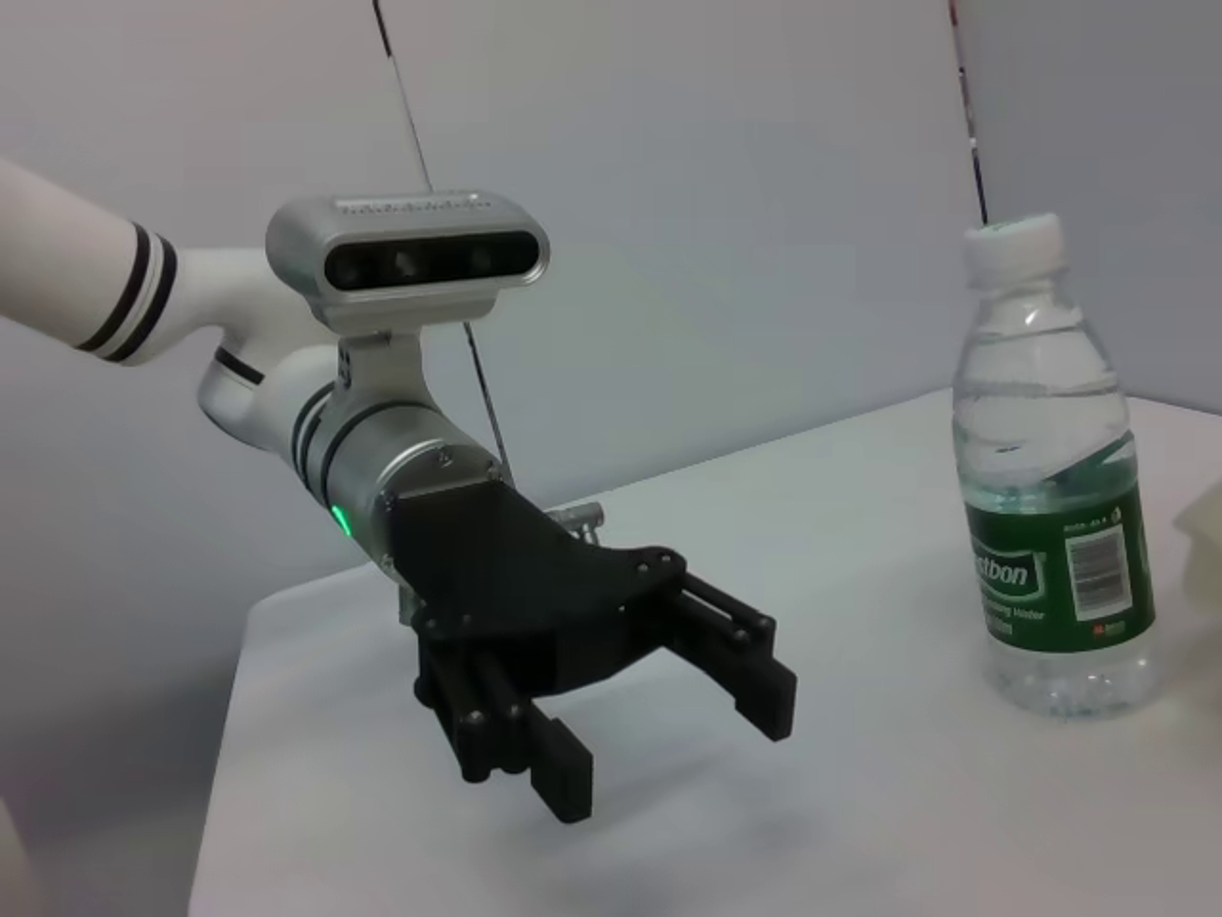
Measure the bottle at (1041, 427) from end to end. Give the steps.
Actual size: about 17.7 cm
Edge pixels: (1010, 224), (1086, 715)
Size in pixels = sqrt((1086 - 1010)^2 + (715 - 224)^2) = 497 px
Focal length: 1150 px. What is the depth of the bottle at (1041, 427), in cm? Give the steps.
Depth = focal length * actual size / size in pixels = 1150 * 17.7 / 497 = 41.0 cm
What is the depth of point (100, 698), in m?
0.812
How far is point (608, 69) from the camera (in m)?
0.793
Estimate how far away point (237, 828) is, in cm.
49.9
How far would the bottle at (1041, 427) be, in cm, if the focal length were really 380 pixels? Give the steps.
Depth = focal length * actual size / size in pixels = 380 * 17.7 / 497 = 13.5 cm
